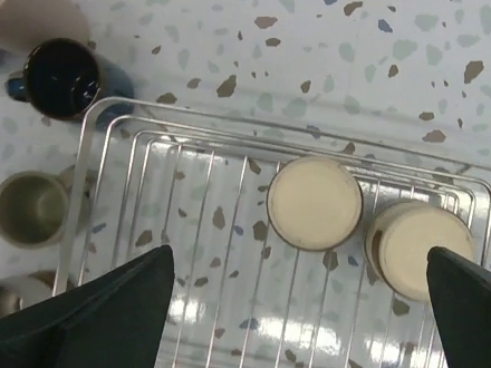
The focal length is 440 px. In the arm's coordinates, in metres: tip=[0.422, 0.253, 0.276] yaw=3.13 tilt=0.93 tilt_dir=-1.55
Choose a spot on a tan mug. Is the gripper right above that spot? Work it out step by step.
Tan mug: pixel (22, 2)
Going straight down, the gripper lands at: (309, 242)
Gap right in the image ≈ -0.198 m
Gap up in the image ≈ 0.165 m
Image right, in the arm's axes = (cos(yaw), sin(yaw)) = (cos(3.13), sin(3.13)) = (-1.000, 0.012)
Image up, in the arm's axes = (-sin(yaw), cos(yaw)) = (-0.012, -1.000)
Move = gap right · image right + gap up · image up = -0.198 · (-1.000, 0.012) + 0.165 · (-0.012, -1.000) = (0.196, -0.167) m
Goal = tip + move = (0.422, 0.253) + (0.196, -0.167) = (0.618, 0.086) m
Distance to move = √(0.196² + (-0.167)²) = 0.257 m
Lined up (within 0.02 m)? 0.257 ≥ 0.02, so no
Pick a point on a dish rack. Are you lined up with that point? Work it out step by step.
Dish rack: pixel (296, 360)
Going straight down, the gripper lands at: (309, 242)
Gap right in the image ≈ -0.015 m
Gap up in the image ≈ -0.115 m
Image right, in the arm's axes = (cos(yaw), sin(yaw)) = (cos(3.13), sin(3.13)) = (-1.000, 0.012)
Image up, in the arm's axes = (-sin(yaw), cos(yaw)) = (-0.012, -1.000)
Move = gap right · image right + gap up · image up = -0.015 · (-1.000, 0.012) + (-0.115) · (-0.012, -1.000) = (0.016, 0.115) m
Goal = tip + move = (0.422, 0.253) + (0.016, 0.115) = (0.438, 0.368) m
Distance to move = √(0.016² + 0.115²) = 0.116 m
Lined up (within 0.02 m)? 0.116 ≥ 0.02, so no
